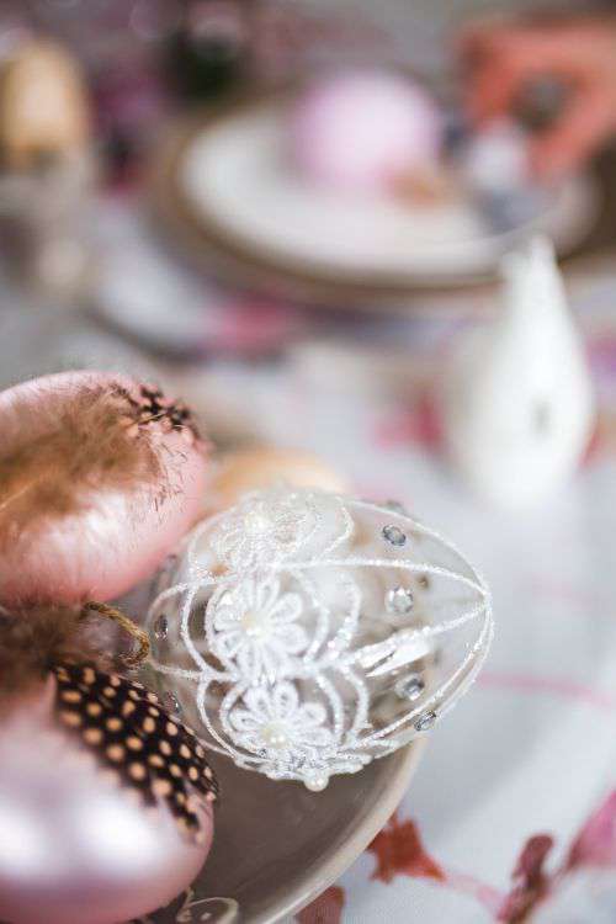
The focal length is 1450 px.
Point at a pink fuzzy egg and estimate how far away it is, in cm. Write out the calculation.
Pixel: (364, 129)
Endpoints: (291, 139), (440, 120)
Apparent span = √((440 − 291)² + (139 − 120)²) = 150 px
Physical span ≈ 6.2 cm
Depth = focal length × physical span ÷ apparent span = 1450 × 6.2 ÷ 150 = 59.9 cm
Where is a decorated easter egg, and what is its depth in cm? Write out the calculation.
Pixel: (317, 631)
Endpoints: (152, 641), (489, 624)
Apparent span = √((489 − 152)² + (641 − 624)²) = 337 px
Physical span ≈ 7.6 cm
Depth = focal length × physical span ÷ apparent span = 1450 × 7.6 ÷ 337 = 32.7 cm
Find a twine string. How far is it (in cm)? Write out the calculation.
Pixel: (126, 628)
Endpoints: (95, 600), (147, 657)
Apparent span = √((147 − 95)² + (657 − 600)²) = 77 px
Physical span ≈ 1.7 cm
Depth = focal length × physical span ÷ apparent span = 1450 × 1.7 ÷ 77 = 32.0 cm
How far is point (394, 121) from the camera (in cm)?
60.1
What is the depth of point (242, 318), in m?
0.551
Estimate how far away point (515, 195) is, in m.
0.576
